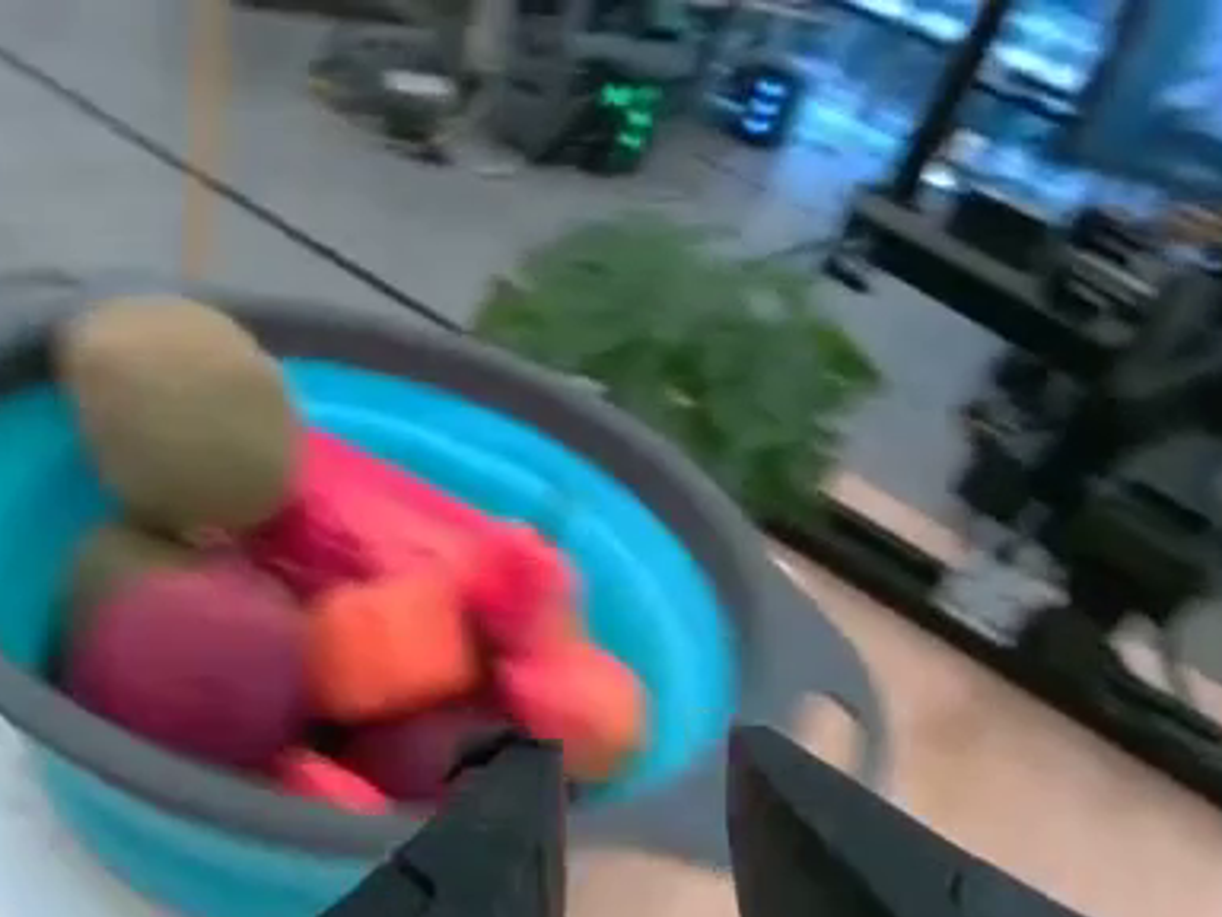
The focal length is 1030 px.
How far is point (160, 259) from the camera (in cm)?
275.0
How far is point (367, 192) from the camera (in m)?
3.67
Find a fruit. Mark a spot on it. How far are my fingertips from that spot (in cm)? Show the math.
Where the fingertips would meet: pixel (641, 763), depth ≈ 11.0 cm
Fruit: pixel (179, 393), depth ≈ 22.3 cm
Ahead = object depth - fingertip depth = 22.3 - 11.0 = 11.3 cm
Right of the fingertips ≈ -8.9 cm
Down from the fingertips ≈ -6.0 cm
Total distance = sqrt(ahead^2 + right^2 + down^2) = sqrt(11.3^2 + (-8.9)^2 + (-6.0)^2) = 15.6 cm
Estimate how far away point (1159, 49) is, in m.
0.93
